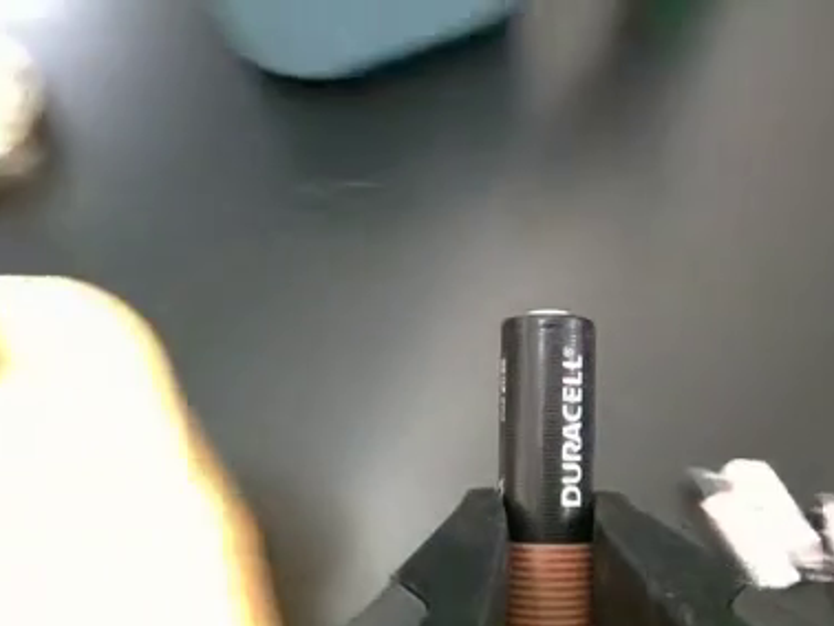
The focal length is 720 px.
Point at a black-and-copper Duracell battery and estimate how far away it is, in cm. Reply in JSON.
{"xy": [546, 338], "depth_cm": 10.8}
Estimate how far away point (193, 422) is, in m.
0.312
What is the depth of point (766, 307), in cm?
33.0
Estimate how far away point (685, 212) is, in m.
0.350
